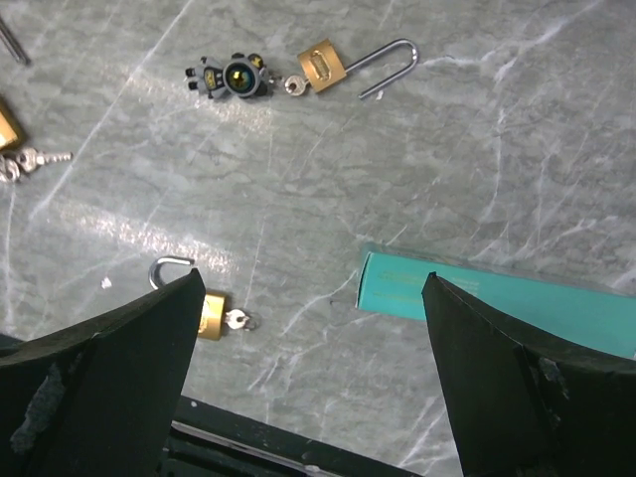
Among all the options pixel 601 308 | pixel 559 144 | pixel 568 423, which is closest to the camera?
pixel 568 423

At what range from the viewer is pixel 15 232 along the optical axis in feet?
1.043

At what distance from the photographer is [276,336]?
1.034 ft

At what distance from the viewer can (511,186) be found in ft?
0.958

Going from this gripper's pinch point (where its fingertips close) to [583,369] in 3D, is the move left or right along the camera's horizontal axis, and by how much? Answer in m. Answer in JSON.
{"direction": "right", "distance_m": 0.046}

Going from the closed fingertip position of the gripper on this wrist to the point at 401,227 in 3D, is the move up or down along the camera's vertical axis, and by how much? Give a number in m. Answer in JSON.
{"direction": "up", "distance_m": 0.026}

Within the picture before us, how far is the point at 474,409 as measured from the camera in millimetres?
99

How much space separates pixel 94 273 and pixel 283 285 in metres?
0.156

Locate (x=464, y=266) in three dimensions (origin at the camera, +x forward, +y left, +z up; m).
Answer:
(0.275, -0.098, -0.021)

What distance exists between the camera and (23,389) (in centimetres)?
6.3

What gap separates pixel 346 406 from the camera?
1.047 ft

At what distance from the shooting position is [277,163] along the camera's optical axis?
0.300 meters

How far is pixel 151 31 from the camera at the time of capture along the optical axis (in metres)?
0.294

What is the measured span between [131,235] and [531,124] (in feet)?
1.047

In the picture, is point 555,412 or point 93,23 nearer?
point 555,412

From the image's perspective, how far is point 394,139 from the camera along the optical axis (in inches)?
11.53

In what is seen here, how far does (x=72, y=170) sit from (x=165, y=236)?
0.091 m

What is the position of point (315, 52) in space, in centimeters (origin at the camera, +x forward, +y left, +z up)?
(28.0, 0.7, 13.3)

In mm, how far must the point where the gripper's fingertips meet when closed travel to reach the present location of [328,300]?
164

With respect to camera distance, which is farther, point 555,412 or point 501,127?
point 501,127

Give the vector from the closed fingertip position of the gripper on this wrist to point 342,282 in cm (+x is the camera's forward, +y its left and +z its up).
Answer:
(15.8, -1.9, -1.8)

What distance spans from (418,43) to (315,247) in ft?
0.557

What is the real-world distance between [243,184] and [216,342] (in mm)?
131

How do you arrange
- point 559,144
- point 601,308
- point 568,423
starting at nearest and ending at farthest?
point 568,423
point 601,308
point 559,144

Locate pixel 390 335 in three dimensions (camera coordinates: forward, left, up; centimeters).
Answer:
(31.0, -5.1, -7.8)

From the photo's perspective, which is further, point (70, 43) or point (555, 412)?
point (70, 43)

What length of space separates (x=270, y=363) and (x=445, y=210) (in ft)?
0.606
